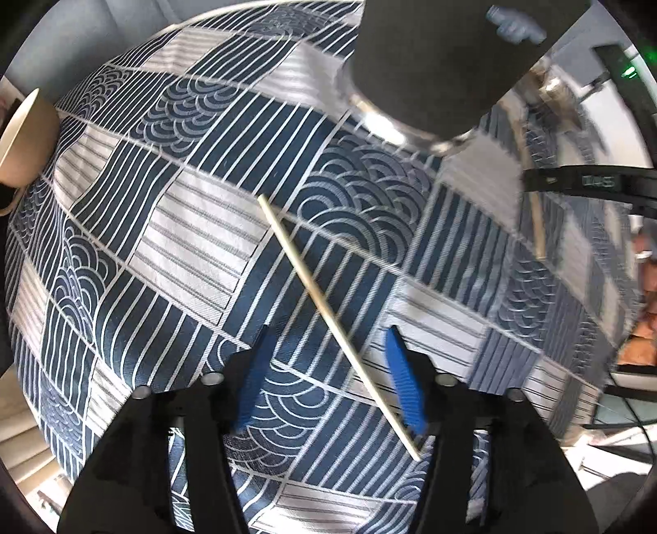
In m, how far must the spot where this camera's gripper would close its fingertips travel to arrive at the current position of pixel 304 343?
0.015

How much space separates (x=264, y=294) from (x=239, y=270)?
0.019 m

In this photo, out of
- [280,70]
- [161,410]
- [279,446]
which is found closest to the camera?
[161,410]

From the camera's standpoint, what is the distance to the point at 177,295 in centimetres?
12.7

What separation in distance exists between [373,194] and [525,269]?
0.131 meters

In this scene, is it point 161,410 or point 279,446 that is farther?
point 279,446

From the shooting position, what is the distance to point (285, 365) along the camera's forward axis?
0.425 feet

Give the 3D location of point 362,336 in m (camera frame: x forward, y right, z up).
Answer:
(0.135, 0.018, -0.038)

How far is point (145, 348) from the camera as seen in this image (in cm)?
12.1

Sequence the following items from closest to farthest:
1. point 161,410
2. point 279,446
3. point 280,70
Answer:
point 161,410, point 279,446, point 280,70

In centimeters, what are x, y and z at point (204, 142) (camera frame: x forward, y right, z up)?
(13.8, -8.2, 8.2)

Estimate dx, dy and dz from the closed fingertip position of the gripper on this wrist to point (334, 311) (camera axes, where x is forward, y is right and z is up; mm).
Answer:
(4, 3, 11)

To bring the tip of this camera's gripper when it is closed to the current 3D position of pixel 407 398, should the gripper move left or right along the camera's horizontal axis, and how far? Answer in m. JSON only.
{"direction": "right", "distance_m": 0.028}

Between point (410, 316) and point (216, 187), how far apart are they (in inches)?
5.38

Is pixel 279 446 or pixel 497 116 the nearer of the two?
pixel 279 446

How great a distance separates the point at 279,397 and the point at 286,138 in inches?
6.06

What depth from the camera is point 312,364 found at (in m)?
0.131

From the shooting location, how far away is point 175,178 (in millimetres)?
133

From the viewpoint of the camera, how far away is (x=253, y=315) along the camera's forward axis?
0.428 ft

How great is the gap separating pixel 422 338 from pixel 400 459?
0.289 ft

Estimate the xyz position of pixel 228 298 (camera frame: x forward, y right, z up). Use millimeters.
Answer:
(130, -55, -17)

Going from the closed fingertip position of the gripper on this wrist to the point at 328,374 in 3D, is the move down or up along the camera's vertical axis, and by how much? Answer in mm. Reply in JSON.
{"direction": "down", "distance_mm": 25}

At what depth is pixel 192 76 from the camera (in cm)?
14.2

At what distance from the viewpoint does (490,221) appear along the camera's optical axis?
5.96 inches

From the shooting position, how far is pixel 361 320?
136 mm

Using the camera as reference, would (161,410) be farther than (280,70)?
No

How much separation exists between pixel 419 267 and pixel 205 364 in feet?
0.448
